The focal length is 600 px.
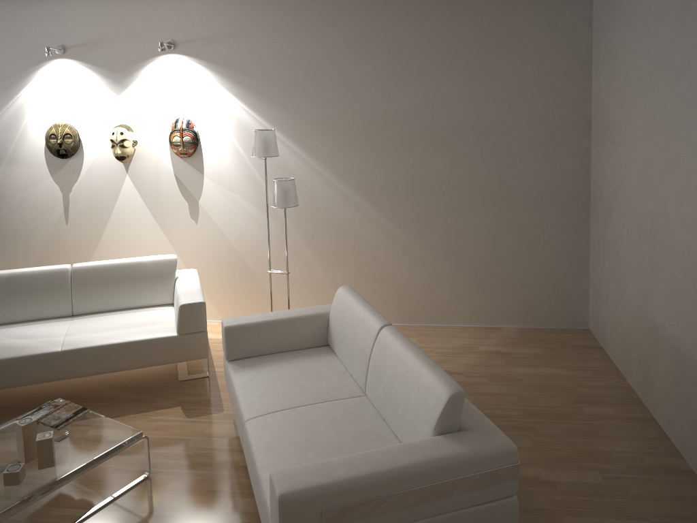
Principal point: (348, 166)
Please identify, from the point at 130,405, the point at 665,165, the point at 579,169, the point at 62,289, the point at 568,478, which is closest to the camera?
the point at 568,478

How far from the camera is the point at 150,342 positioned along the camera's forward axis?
12.5ft

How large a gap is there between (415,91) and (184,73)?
1918 millimetres

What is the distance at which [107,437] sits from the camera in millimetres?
2900

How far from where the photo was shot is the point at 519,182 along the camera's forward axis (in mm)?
4703

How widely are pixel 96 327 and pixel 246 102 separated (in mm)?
2032

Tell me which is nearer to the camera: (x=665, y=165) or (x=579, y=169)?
(x=665, y=165)

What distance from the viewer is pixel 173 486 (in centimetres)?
291

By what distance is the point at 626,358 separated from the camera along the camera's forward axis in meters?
3.87

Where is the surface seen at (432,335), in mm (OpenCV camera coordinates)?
(664, 1336, 4707)

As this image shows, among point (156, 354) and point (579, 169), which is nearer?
point (156, 354)

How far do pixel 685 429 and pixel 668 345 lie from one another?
16.3 inches

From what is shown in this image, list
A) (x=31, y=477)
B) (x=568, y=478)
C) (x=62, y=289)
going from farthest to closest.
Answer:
1. (x=62, y=289)
2. (x=568, y=478)
3. (x=31, y=477)

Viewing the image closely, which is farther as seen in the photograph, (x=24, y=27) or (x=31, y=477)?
(x=24, y=27)

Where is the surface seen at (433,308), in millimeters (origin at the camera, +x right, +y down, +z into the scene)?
(696, 1171, 4892)

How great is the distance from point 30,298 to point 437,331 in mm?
3014

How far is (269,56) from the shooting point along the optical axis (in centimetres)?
485

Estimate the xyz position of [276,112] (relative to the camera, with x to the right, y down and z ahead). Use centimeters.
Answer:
(-59, -44, 489)

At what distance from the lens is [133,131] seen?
506 cm

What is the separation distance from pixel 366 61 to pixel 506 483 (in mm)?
3286

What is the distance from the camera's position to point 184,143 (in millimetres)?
4945

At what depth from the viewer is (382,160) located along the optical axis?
482 centimetres

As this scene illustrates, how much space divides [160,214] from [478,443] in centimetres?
364
